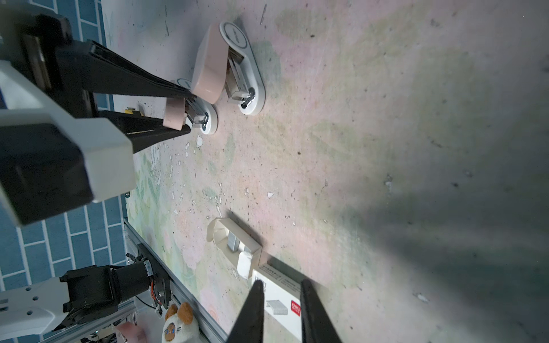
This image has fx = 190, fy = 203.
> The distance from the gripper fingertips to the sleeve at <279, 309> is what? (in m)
The sleeve at <279, 309> sits 0.068 meters from the gripper's fingertips.
